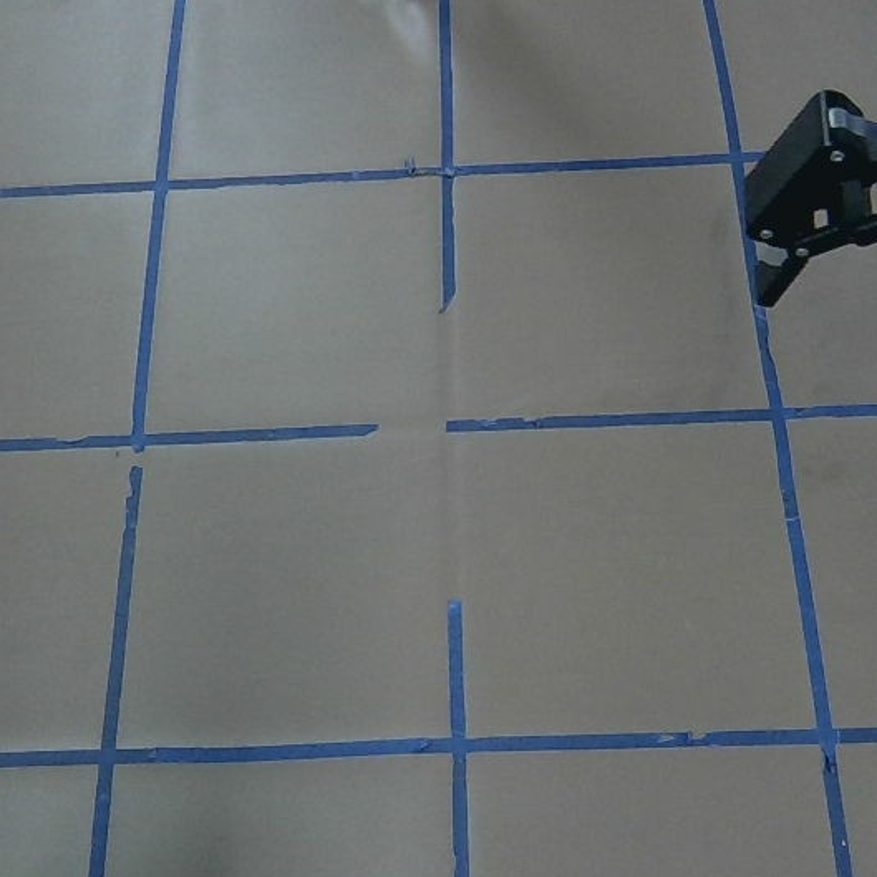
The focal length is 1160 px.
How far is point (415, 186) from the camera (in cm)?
97.8
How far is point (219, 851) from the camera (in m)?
0.764
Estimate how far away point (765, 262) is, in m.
0.482
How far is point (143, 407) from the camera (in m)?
0.905
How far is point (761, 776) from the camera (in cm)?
76.6
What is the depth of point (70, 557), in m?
0.858
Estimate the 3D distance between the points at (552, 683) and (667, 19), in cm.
60.8
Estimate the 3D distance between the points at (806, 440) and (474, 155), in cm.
36.5
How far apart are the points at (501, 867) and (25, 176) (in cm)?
69.0
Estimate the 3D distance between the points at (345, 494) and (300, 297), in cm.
17.8
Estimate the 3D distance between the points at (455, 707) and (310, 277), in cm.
36.9
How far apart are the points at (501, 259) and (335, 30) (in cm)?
28.7
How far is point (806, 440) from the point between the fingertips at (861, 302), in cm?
36.7
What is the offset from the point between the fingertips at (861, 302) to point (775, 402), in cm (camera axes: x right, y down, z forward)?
7.1, 3.0, 36.3
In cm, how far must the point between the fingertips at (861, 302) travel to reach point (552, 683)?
38.1
